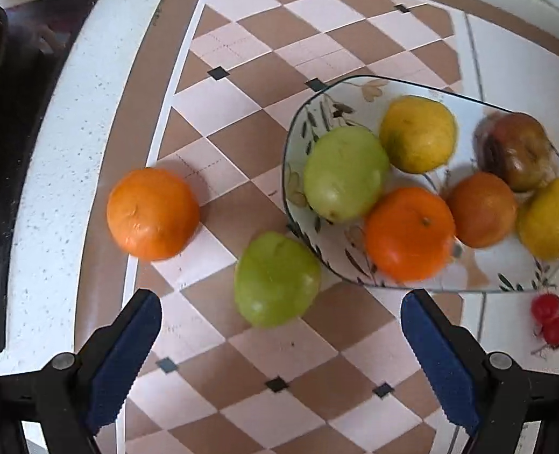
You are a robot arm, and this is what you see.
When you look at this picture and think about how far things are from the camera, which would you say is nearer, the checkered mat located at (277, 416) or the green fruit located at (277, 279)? the green fruit
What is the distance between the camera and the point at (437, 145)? 7.7 in
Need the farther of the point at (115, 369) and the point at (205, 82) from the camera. the point at (205, 82)
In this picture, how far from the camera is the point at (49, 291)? 9.0 in
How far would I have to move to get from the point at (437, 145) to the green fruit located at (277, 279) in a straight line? 5.3 in
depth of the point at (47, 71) 9.8 in
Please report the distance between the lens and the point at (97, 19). 10.3 in
